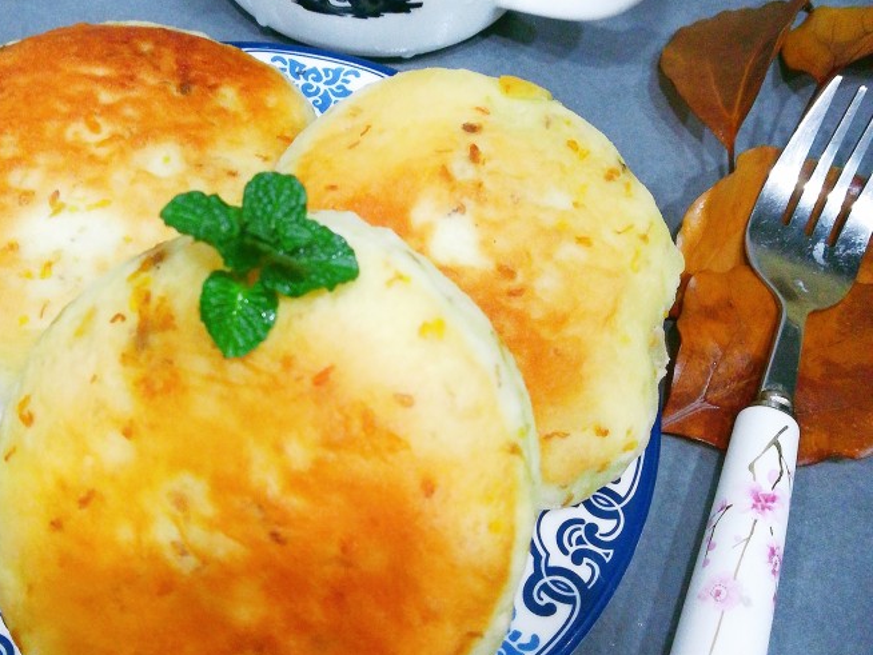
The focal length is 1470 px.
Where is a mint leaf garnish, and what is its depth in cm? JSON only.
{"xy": [258, 255], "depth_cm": 24.2}
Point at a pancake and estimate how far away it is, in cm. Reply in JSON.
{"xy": [262, 508], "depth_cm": 25.0}
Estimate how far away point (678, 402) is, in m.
0.339
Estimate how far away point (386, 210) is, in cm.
28.9
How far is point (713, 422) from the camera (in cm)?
33.8
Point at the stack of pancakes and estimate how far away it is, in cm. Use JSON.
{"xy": [302, 439], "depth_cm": 24.6}
